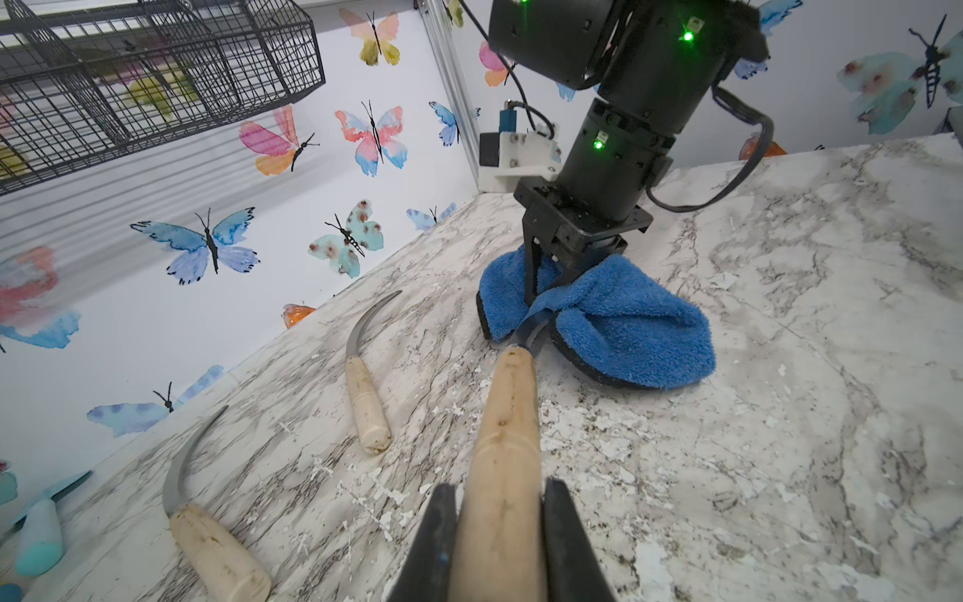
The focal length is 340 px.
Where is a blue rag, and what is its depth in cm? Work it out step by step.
Location: (625, 322)
Edges: (485, 270), (714, 356)
Apparent size = √((714 - 485)² + (356 - 270)²) = 245 px
Real size ≈ 18.9 cm
Distance = focal length × real size / apparent size = 340 × 18.9 / 245 = 26.2 cm
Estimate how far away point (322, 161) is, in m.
0.60
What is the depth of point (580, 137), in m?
0.21
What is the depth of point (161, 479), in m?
0.34
